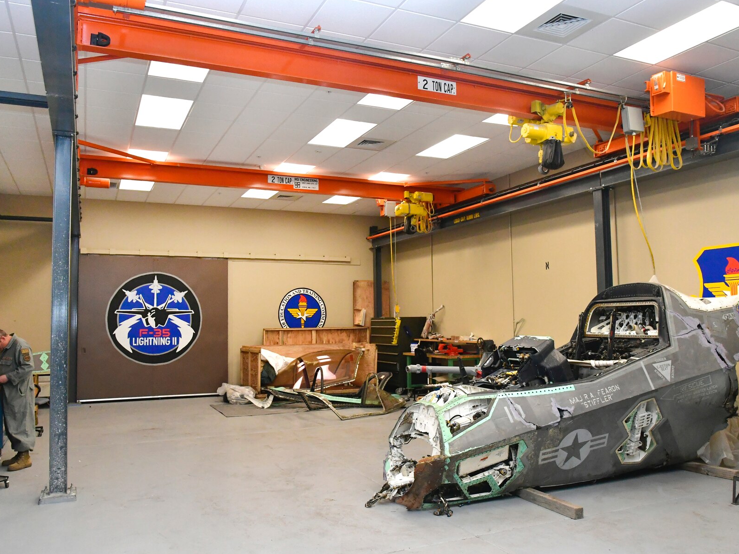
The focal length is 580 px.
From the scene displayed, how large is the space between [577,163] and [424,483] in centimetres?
636

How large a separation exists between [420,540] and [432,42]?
13.9ft

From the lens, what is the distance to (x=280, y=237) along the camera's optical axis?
43.1ft

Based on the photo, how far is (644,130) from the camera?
22.2 feet

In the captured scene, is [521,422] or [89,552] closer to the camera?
[89,552]

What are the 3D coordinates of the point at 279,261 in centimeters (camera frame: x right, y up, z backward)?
(-202, 35, -1310)

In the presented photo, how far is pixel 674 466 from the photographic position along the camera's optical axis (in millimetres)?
5696

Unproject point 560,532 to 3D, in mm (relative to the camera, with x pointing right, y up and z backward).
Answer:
(1322, -1770, -4034)

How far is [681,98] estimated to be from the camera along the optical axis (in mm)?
6075

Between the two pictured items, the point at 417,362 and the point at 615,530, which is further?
the point at 417,362

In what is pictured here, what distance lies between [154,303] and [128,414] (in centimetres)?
286

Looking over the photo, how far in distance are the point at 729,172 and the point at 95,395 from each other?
36.1ft

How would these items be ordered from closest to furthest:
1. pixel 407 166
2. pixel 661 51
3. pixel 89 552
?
pixel 89 552 → pixel 661 51 → pixel 407 166

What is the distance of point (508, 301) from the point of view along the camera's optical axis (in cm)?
1027

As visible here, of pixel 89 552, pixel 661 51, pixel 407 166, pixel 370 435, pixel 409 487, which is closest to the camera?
pixel 89 552

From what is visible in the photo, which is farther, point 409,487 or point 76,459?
point 76,459

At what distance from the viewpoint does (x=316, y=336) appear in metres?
12.8

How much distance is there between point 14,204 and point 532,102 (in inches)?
398

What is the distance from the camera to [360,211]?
1346 cm

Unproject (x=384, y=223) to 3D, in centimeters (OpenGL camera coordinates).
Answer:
(37, 130, -1419)

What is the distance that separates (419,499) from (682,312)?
304cm

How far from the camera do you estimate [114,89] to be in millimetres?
6340

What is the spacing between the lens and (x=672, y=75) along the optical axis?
19.7 feet
